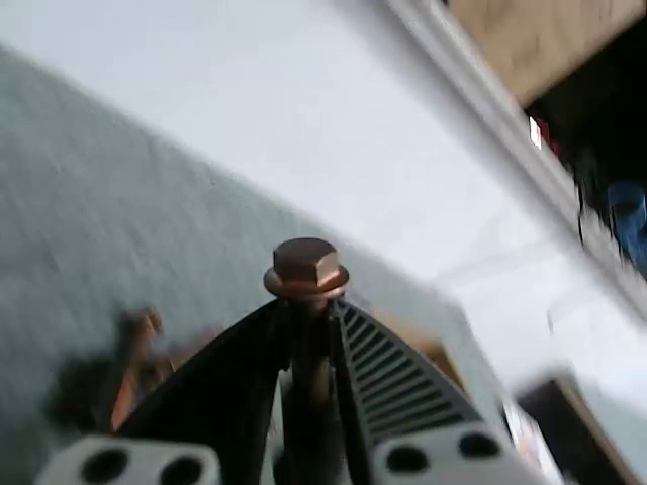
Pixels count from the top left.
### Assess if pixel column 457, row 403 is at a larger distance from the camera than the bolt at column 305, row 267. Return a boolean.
false

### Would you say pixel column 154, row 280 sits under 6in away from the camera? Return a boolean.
false

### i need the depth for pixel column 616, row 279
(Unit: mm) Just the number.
899

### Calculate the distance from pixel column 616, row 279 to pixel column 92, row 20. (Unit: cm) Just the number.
96.1

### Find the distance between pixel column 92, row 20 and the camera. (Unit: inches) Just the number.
15.2

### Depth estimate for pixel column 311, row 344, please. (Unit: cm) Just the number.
12.1

